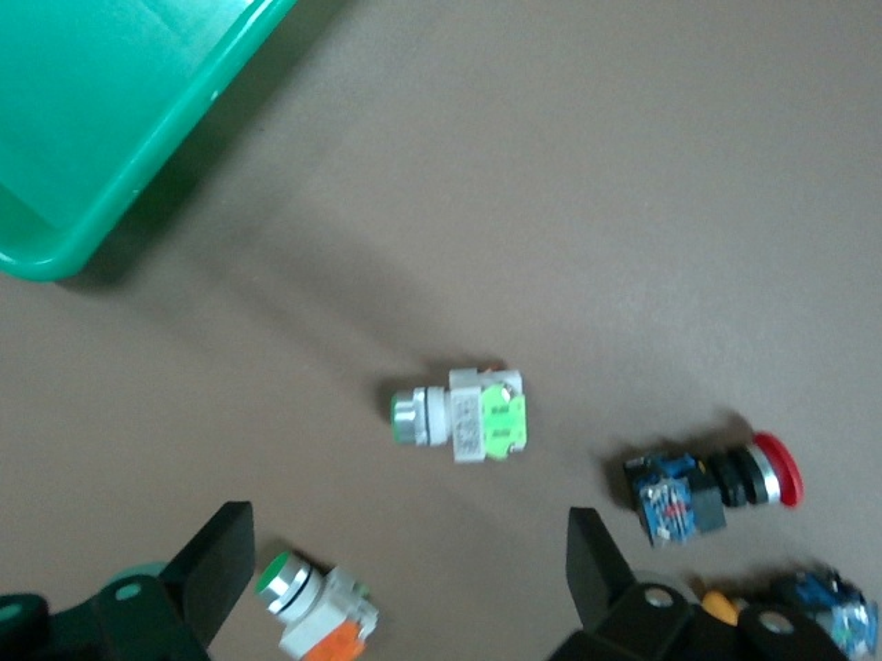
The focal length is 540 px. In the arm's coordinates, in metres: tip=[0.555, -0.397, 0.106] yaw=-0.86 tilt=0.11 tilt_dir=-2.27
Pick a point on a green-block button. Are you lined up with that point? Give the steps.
Green-block button: at (462, 413)
Going straight down, the gripper lands at: (419, 434)
Gap right in the picture: about 0.020 m
Gap up in the picture: about 0.009 m
Picture right, in the arm's axes = (cos(yaw), sin(yaw)) = (cos(-0.86), sin(-0.86)) = (0.652, -0.758)
Picture up, in the arm's axes = (-sin(yaw), cos(yaw)) = (0.758, 0.652)
Move = gap right * picture right + gap up * picture up = 0.020 * (0.652, -0.758) + 0.009 * (0.758, 0.652) = (0.020, -0.009) m
Target = tip + move = (0.555, -0.397) + (0.020, -0.009) = (0.575, -0.406) m
Distance to move = sqrt(0.020^2 + (-0.009)^2) = 0.022 m
Lined up (within 0.02 m)? 0.022 >= 0.02, so no
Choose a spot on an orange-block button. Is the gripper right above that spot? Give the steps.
Orange-block button: at (317, 606)
Going straight down, the gripper lands at: (419, 434)
Gap right in the picture: about -0.055 m
Gap up in the picture: about -0.095 m
Picture right, in the arm's axes = (cos(yaw), sin(yaw)) = (cos(-0.86), sin(-0.86)) = (0.652, -0.758)
Picture up, in the arm's axes = (-sin(yaw), cos(yaw)) = (0.758, 0.652)
Move = gap right * picture right + gap up * picture up = -0.055 * (0.652, -0.758) + (-0.095) * (0.758, 0.652) = (-0.108, -0.020) m
Target = tip + move = (0.555, -0.397) + (-0.108, -0.020) = (0.447, -0.417) m
Distance to move = sqrt((-0.108)^2 + (-0.020)^2) = 0.110 m
Lined up (within 0.02 m)? 0.110 >= 0.02, so no
